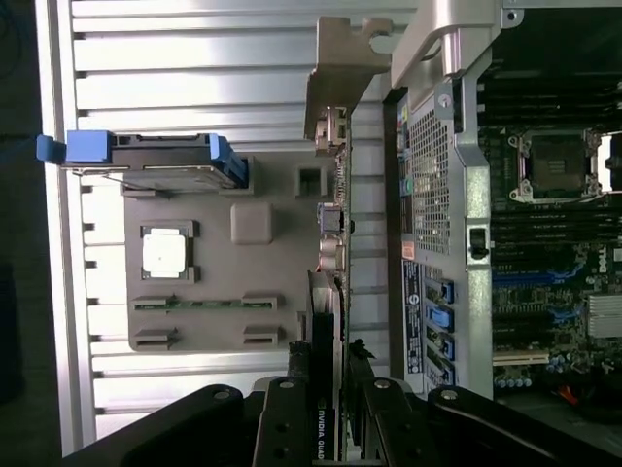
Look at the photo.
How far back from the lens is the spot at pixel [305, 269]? 16in
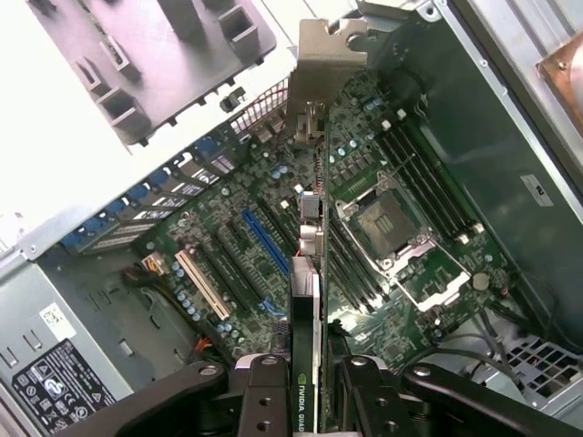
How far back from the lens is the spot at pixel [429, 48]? 11in
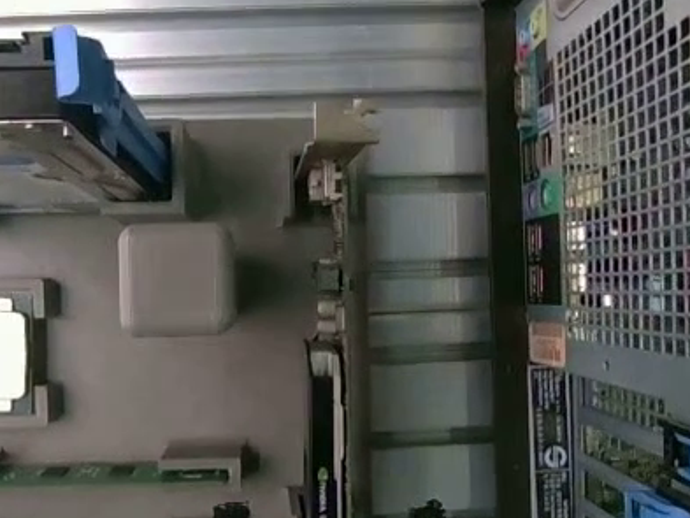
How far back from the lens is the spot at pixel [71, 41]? 6in
